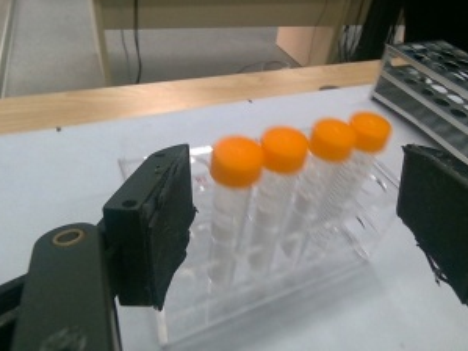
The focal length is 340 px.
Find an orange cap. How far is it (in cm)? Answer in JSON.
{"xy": [237, 159], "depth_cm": 13.0}
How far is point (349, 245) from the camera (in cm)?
25.6
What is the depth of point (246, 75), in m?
0.493
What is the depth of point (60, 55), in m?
1.828
